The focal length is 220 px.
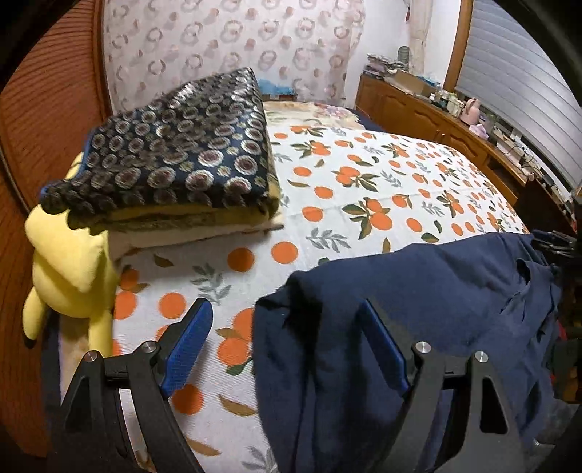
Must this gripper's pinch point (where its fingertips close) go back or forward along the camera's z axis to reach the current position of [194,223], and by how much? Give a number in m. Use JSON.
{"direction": "forward", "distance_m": 0.023}

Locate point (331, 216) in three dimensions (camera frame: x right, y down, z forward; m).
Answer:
(0.039, -0.027, 0.199)

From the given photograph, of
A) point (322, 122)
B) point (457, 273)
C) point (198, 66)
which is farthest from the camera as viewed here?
point (198, 66)

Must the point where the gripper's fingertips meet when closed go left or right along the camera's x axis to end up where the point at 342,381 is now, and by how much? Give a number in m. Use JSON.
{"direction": "right", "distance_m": 0.030}

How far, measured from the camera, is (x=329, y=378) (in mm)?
108

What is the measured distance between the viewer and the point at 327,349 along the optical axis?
0.380ft

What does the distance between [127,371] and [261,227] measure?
5.53 inches

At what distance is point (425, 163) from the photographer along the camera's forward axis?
0.306 meters

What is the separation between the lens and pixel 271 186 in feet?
0.519

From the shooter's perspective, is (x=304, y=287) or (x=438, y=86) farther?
(x=438, y=86)

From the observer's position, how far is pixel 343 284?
0.133 meters

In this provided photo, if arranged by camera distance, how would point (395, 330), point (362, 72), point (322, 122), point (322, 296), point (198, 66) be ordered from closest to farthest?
point (395, 330) → point (322, 296) → point (322, 122) → point (198, 66) → point (362, 72)

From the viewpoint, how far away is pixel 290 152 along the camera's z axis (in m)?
0.264

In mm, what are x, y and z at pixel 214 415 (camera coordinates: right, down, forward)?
(-41, 94, 95)

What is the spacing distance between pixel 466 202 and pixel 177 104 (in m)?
0.400

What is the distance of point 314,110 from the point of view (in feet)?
3.723

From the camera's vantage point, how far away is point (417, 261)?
0.152m

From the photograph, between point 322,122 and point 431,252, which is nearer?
point 431,252

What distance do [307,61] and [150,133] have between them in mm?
1980

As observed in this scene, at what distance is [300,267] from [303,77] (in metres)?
2.041

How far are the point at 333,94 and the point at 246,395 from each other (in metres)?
2.236

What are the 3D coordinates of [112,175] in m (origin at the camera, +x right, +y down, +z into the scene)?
(-0.106, -0.043, 0.101)

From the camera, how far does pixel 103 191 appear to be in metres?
0.101

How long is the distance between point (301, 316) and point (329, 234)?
0.258ft

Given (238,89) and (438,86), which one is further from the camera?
(438,86)

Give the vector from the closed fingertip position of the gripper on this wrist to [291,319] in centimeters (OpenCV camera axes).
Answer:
(0.3, 1.0, 0.3)

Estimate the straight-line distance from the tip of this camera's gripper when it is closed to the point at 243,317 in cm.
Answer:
3.0
